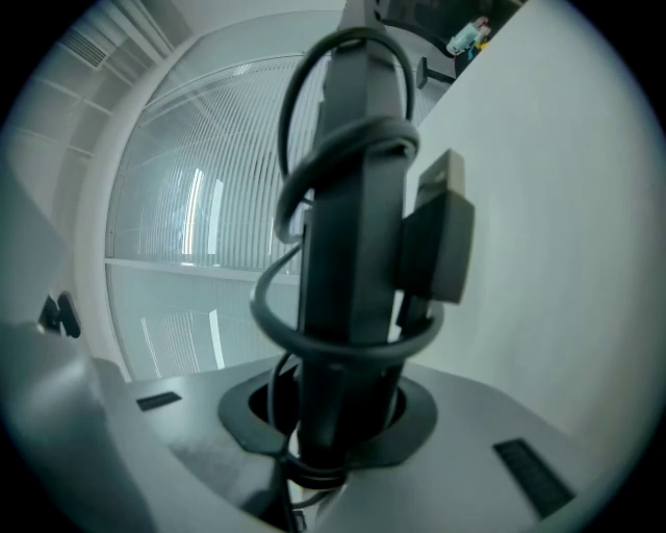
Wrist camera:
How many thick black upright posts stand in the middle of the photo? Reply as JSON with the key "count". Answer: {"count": 1}
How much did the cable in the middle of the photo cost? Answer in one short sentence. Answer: I can't tell the cable's price from a photo.
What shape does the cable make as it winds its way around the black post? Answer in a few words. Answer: A loose coil
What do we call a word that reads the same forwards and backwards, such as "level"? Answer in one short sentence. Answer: It is called a palindrome.
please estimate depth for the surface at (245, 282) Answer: About 461 millimetres.
